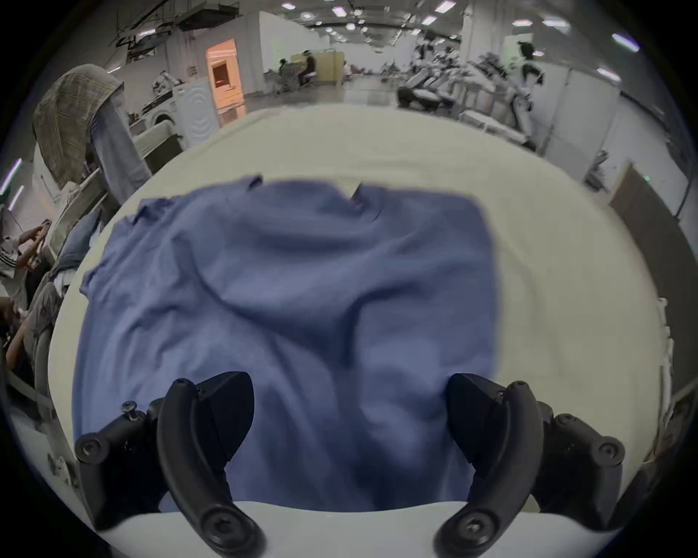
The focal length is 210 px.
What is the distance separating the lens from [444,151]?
12.48 inches

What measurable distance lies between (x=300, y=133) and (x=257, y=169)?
0.170 meters

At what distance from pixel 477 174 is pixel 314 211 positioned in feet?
0.926

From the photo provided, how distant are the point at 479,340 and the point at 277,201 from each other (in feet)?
0.712

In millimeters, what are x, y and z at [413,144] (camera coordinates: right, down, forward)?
(120, -253, 321)

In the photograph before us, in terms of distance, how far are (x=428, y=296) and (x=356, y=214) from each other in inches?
3.86

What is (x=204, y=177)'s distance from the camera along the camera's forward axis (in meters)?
0.262

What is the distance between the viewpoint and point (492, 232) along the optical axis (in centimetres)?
18.3

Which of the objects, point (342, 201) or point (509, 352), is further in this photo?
point (342, 201)

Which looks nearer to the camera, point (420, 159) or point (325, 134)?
point (420, 159)

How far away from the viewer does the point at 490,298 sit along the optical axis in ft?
0.510

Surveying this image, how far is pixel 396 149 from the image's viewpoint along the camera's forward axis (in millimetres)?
298

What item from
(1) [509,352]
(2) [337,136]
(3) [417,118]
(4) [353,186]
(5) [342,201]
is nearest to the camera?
(1) [509,352]

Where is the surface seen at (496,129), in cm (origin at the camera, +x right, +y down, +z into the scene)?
(91.9, -94.2, 83.4)

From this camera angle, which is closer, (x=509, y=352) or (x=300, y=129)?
(x=509, y=352)

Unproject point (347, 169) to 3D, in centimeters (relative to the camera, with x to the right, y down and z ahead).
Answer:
(-0.3, -14.7, 24.8)

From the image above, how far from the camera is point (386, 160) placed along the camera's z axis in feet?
0.875

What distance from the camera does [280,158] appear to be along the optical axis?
0.275 m

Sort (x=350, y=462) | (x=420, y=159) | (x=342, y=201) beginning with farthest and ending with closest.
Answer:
(x=420, y=159) → (x=342, y=201) → (x=350, y=462)

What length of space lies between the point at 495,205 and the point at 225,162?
0.433 meters

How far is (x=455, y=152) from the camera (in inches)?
12.59

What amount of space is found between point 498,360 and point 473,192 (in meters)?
0.217

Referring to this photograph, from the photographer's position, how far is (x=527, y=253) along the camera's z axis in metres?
0.170
